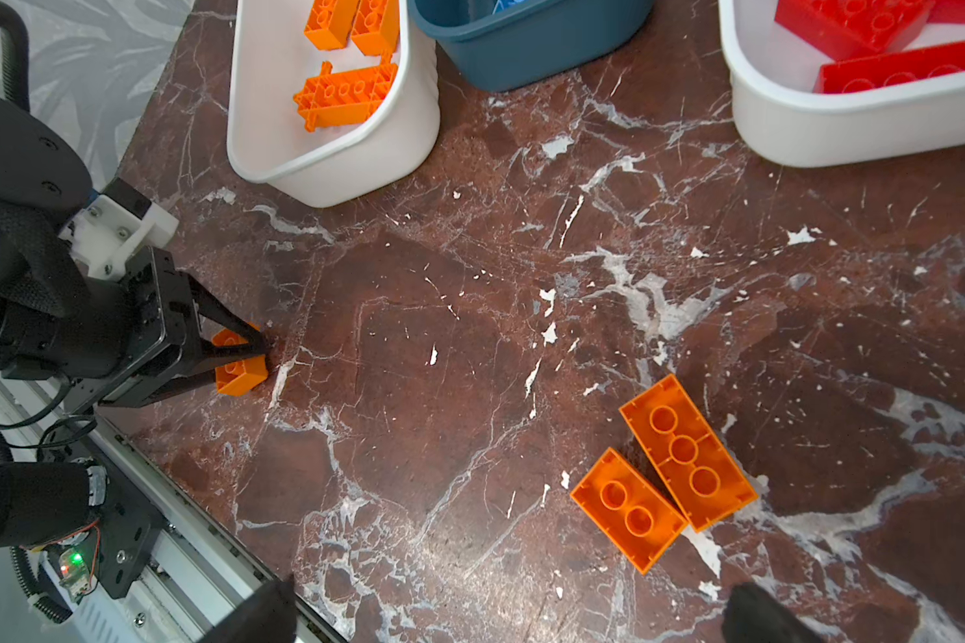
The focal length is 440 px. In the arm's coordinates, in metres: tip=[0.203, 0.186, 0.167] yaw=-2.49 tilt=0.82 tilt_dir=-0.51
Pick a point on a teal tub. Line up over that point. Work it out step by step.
Teal tub: at (537, 52)
Going straight down, the gripper lands at: (608, 532)
Offset right in the image ~ -0.023 m
Offset up in the image ~ 0.274 m
Image right, in the arm's axes = (cos(yaw), sin(yaw)) = (cos(-2.49), sin(-2.49)) = (-0.795, -0.606)
Image up, in the arm's axes = (-sin(yaw), cos(yaw)) = (0.606, -0.795)
Move = offset right * image right + offset up * image up = -0.023 * (-0.795, -0.606) + 0.274 * (0.606, -0.795) = (0.184, -0.204) m
Goal = tip + move = (0.203, 0.186) + (0.184, -0.204) = (0.387, -0.018) m
Length of the move = sqrt(0.184**2 + (-0.204)**2) = 0.275 m
Lined up to begin with (within 0.02 m)? 0.275 >= 0.02, so no
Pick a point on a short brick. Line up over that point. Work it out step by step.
Short brick: at (628, 509)
Going straight down, the gripper lands at: (608, 532)
Offset right in the image ~ 0.011 m
Offset up in the image ~ 0.011 m
Image right, in the arm's axes = (cos(yaw), sin(yaw)) = (cos(-2.49), sin(-2.49)) = (-0.795, -0.606)
Image up, in the arm's axes = (-sin(yaw), cos(yaw)) = (0.606, -0.795)
Move = offset right * image right + offset up * image up = 0.011 * (-0.795, -0.606) + 0.011 * (0.606, -0.795) = (-0.002, -0.015) m
Goal = tip + move = (0.203, 0.186) + (-0.002, -0.015) = (0.201, 0.171) m
Length of the move = sqrt((-0.002)**2 + (-0.015)**2) = 0.015 m
Lined up to begin with (within 0.02 m)? 0.015 < 0.02, so yes
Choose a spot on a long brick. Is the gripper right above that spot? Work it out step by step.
Long brick: at (686, 451)
Going straight down, the gripper lands at: (608, 532)
Offset right in the image ~ 0.040 m
Offset up in the image ~ 0.036 m
Image right, in the arm's axes = (cos(yaw), sin(yaw)) = (cos(-2.49), sin(-2.49)) = (-0.795, -0.606)
Image up, in the arm's axes = (-sin(yaw), cos(yaw)) = (0.606, -0.795)
Move = offset right * image right + offset up * image up = 0.040 * (-0.795, -0.606) + 0.036 * (0.606, -0.795) = (-0.010, -0.053) m
Goal = tip + move = (0.203, 0.186) + (-0.010, -0.053) = (0.193, 0.133) m
Length of the move = sqrt((-0.010)**2 + (-0.053)**2) = 0.054 m
Lined up (within 0.02 m)? 0.054 >= 0.02, so no
